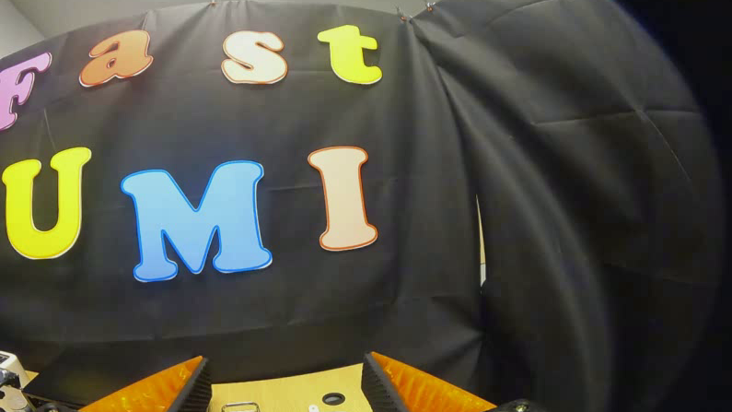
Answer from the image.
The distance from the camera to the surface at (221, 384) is 54.6 cm.
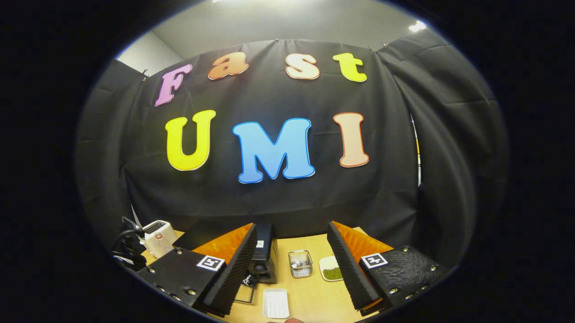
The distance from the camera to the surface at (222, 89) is 60.2 cm.
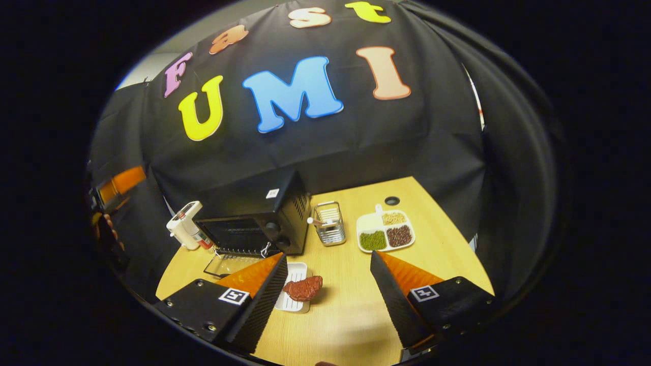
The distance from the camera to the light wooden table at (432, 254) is 29.5 cm.
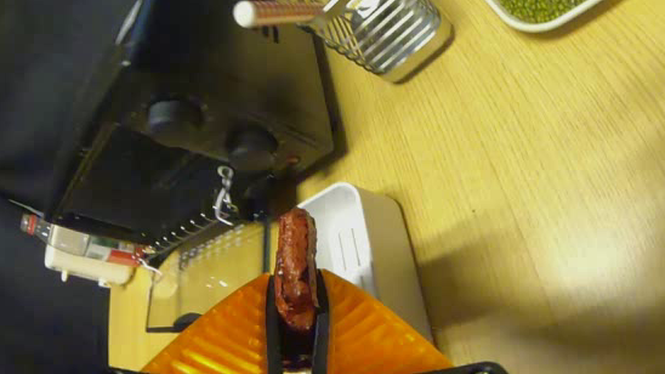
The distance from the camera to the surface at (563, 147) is 17.5 cm.
